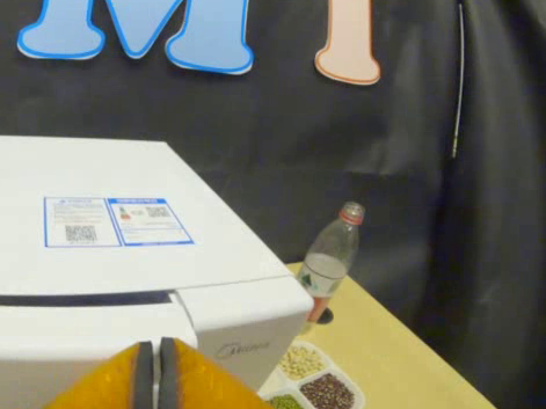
How much is the distance from the surface at (28, 300) to the surface at (442, 347)? Answer in mm. No need to be exact. Format: JSON
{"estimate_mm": 1080}
I want to know how far the surface at (406, 366) is from the camera. Answer in mm. No need to be exact. Format: JSON
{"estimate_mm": 519}
depth from camera for the surface at (110, 333)
Answer in mm. No need to be exact. Format: JSON
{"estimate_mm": 134}
Work out whether the surface at (71, 176) or the surface at (119, 219) is the more distant one. Format: JSON
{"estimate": "surface at (71, 176)"}
Compare the surface at (442, 347) with the surface at (28, 300): which one is closer to the camera? Format: JSON
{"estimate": "surface at (28, 300)"}
